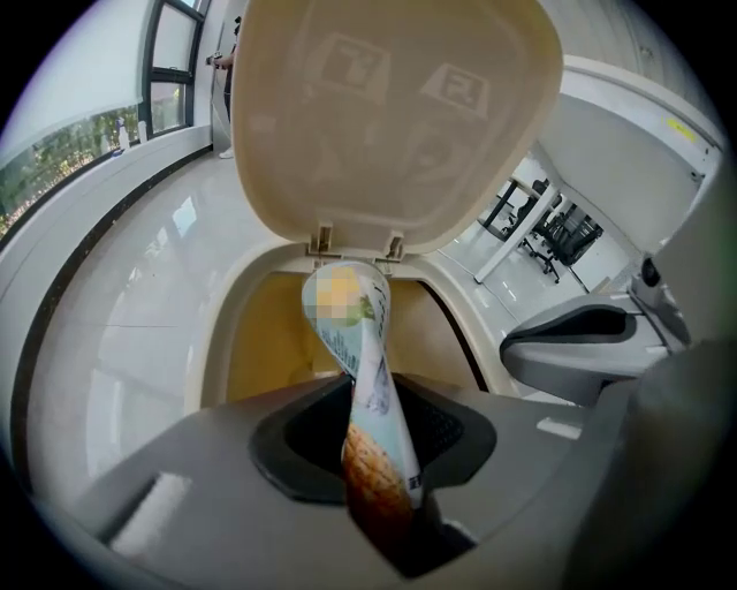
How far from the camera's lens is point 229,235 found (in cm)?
63.8

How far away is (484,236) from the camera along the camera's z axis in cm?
174.9

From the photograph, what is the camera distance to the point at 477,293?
3.078 ft

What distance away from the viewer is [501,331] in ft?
2.61

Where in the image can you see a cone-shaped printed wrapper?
(361, 379)

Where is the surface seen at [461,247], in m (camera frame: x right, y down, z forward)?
(0.756, -0.362, 1.279)

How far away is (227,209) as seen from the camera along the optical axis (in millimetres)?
749

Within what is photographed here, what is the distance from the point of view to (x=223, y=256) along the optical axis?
56.5 centimetres

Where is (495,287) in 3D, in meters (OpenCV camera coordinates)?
(0.900, -0.031, 1.058)

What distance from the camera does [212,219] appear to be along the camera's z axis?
2.208 feet

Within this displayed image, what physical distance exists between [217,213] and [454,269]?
1.40 meters

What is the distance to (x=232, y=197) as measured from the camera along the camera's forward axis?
0.83 metres
